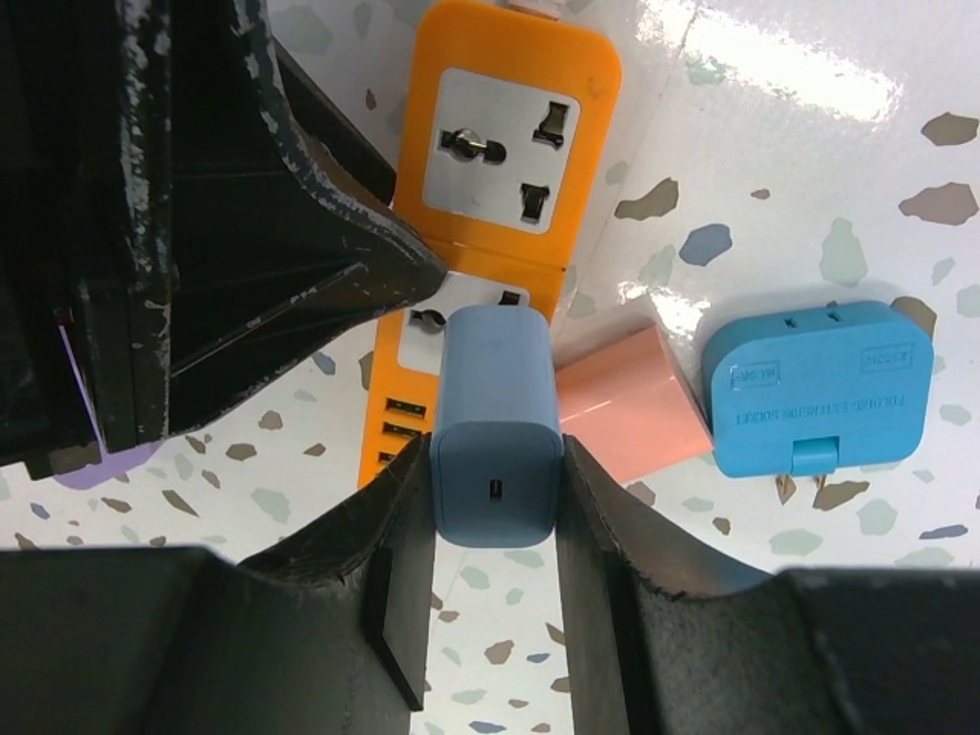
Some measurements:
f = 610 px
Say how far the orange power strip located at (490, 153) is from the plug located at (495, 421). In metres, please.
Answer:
It's about 0.069m.
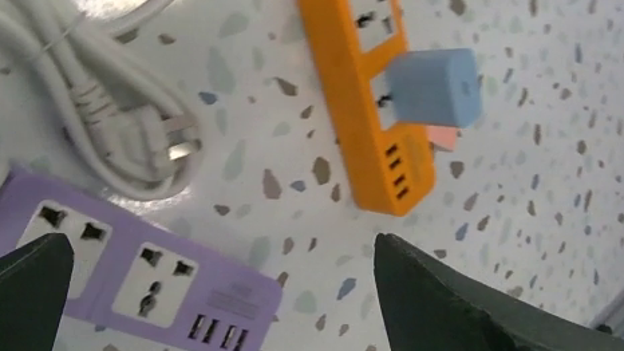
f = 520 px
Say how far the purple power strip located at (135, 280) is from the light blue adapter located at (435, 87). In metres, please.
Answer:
It's about 0.187m.
